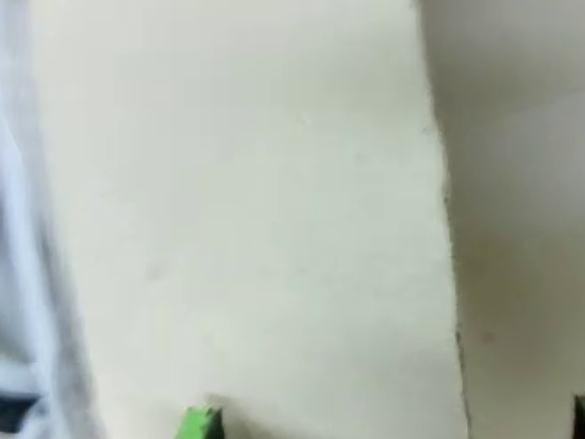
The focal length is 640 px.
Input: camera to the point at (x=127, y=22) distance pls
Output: 15.9 centimeters
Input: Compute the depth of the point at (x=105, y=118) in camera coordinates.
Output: 16.7 centimeters
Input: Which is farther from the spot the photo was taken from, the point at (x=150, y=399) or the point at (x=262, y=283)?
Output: the point at (x=150, y=399)
